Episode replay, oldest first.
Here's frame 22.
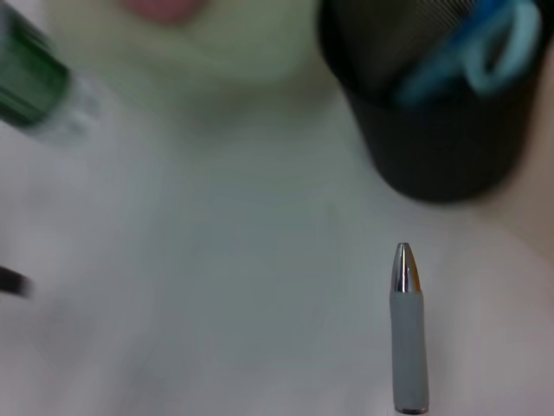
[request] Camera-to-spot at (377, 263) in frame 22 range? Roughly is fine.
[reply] Somewhere near 27 centimetres.
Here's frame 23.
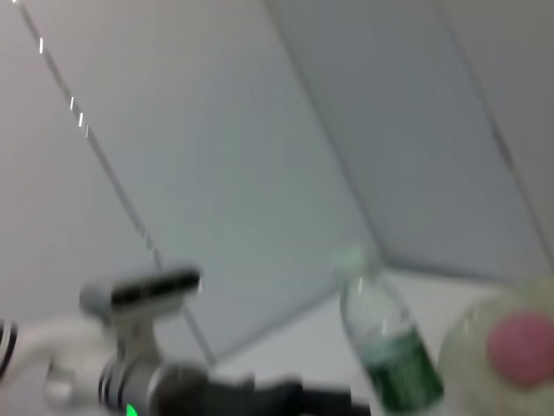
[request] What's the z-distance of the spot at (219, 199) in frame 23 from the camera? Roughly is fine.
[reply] It's about 86 centimetres away.
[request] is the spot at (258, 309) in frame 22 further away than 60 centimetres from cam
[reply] no
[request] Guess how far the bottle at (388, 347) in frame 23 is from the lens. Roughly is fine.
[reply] The bottle at (388, 347) in frame 23 sits about 43 centimetres away.
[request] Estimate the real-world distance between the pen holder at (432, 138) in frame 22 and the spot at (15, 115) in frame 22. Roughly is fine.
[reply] My estimate is 24 centimetres.
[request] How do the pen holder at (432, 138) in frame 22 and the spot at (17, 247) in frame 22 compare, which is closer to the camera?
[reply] The pen holder at (432, 138) in frame 22, by the look of it.
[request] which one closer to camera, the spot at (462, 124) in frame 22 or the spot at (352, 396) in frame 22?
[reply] That's the spot at (462, 124) in frame 22.
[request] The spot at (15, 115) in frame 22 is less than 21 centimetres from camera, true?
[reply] no
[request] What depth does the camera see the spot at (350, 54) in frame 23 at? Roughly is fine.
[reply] I'd estimate 74 centimetres.
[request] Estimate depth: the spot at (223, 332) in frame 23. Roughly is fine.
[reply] About 86 centimetres.
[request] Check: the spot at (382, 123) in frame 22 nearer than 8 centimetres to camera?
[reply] no
